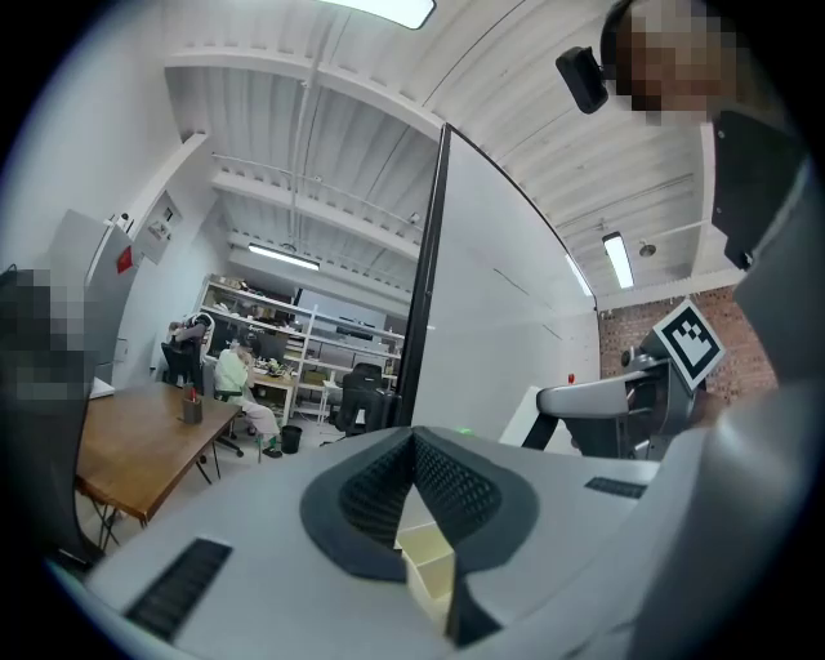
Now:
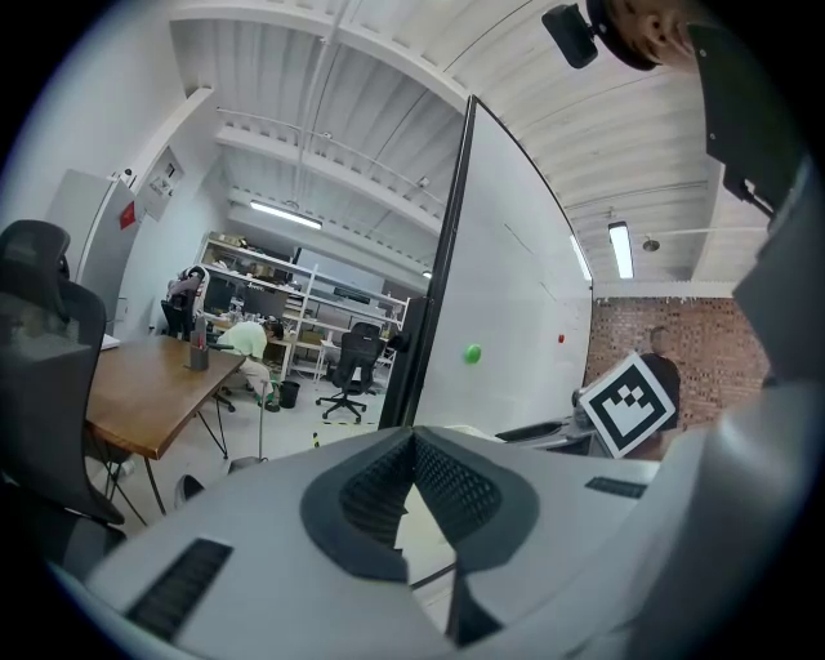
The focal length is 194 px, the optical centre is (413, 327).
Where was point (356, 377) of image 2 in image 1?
[360, 419]
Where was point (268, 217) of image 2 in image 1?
[267, 259]
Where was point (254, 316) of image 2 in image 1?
[255, 359]
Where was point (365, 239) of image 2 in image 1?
[363, 277]
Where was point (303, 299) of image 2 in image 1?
[304, 340]
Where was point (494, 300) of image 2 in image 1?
[487, 366]
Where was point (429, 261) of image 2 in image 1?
hidden
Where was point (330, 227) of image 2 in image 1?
[328, 267]
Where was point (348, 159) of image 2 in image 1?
[340, 201]
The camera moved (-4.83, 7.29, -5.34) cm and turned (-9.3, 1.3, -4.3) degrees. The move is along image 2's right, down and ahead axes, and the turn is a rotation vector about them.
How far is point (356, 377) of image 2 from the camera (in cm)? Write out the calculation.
In image 1: (360, 419)
Lens distortion: small
Without the rotation = (360, 419) rotated by (9.3, -1.3, 4.3) degrees = (353, 379)
Parallax in x = 353 - 356 = -3 px, too small to triangulate
Estimated depth ≈ 248.5 cm
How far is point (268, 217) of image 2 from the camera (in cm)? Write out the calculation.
In image 1: (267, 259)
Lens distortion: too large to triangulate
Estimated depth ≈ 338.0 cm
